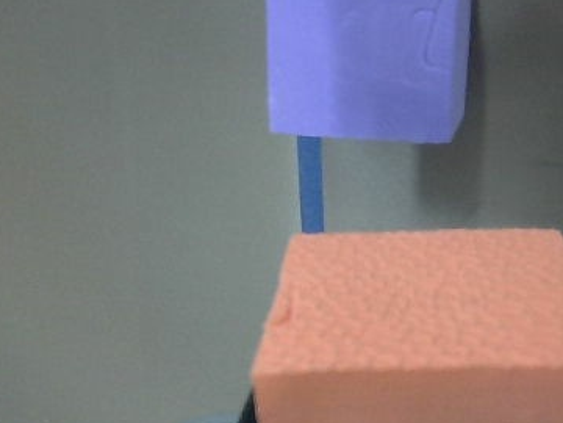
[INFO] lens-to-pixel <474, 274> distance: 13 centimeters.
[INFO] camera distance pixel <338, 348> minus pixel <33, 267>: -24 centimeters.
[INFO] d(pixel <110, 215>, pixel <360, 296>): 22 centimeters.
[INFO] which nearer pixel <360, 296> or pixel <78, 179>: Pixel <360, 296>.
